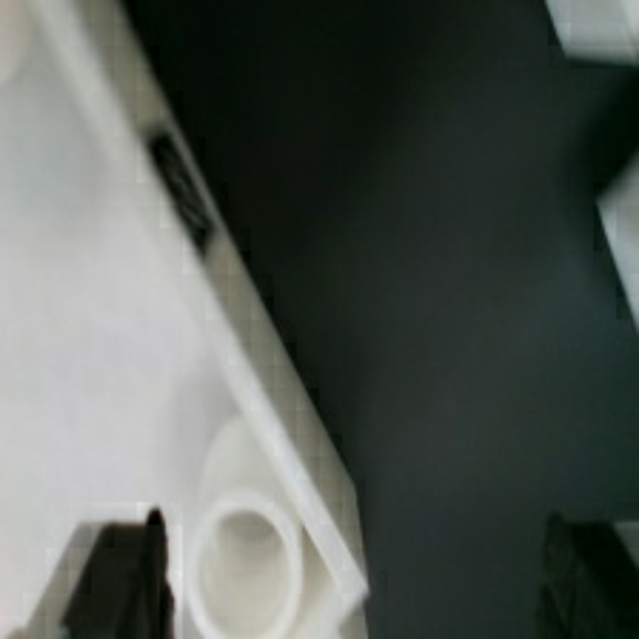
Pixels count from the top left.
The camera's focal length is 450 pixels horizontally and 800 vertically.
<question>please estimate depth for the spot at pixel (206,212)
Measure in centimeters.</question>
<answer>Roughly 13.1 centimetres</answer>
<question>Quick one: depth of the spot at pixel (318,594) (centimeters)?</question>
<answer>Roughly 13.7 centimetres</answer>
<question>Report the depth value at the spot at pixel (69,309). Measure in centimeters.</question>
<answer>Roughly 13.9 centimetres</answer>
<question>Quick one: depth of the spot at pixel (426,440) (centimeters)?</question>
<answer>Roughly 16.0 centimetres</answer>
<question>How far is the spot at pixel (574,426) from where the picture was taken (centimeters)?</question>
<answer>Roughly 16.4 centimetres</answer>
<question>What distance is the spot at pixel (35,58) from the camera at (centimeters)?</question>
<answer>Roughly 12.5 centimetres</answer>
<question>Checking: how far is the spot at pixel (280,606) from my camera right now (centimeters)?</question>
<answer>Roughly 13.6 centimetres</answer>
